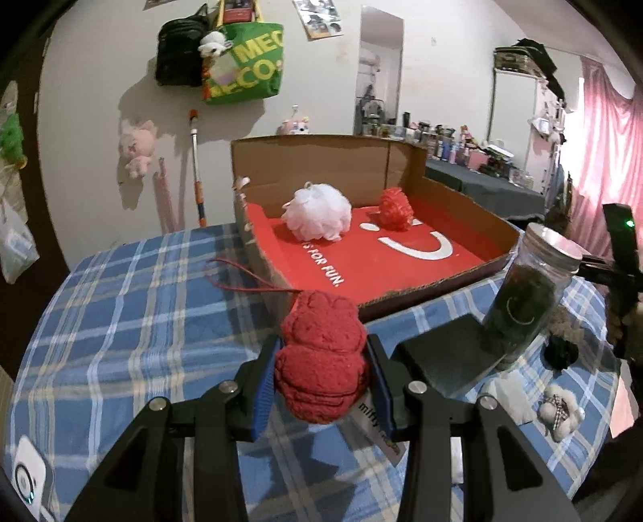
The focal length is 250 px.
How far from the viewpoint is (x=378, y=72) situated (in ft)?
10.551

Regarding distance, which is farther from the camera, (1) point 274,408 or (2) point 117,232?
(2) point 117,232

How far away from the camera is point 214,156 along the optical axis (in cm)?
97.7

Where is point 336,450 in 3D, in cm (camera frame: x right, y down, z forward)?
(0.9, 10.8, 12.8)

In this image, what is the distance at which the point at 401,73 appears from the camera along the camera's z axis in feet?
3.339

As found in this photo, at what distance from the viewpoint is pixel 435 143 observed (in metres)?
1.209

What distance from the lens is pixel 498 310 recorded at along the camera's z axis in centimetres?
17.3

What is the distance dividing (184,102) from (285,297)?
1.158 m

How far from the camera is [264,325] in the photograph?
0.212m

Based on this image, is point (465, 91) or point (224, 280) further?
point (465, 91)

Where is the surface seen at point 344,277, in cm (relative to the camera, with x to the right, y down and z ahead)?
(2.4, -0.1, 27.3)

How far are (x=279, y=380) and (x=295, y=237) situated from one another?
267 millimetres

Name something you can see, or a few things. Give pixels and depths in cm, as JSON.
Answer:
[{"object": "red plush toy", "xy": [321, 357], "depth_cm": 9.4}, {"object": "cardboard box", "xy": [321, 152], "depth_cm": 36.3}]

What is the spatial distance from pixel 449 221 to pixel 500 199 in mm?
838

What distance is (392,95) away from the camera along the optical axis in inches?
43.53

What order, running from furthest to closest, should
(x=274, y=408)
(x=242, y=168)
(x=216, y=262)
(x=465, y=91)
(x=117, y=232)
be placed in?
(x=465, y=91)
(x=117, y=232)
(x=242, y=168)
(x=216, y=262)
(x=274, y=408)

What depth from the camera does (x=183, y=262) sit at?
0.938 feet

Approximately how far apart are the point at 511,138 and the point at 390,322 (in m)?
2.120
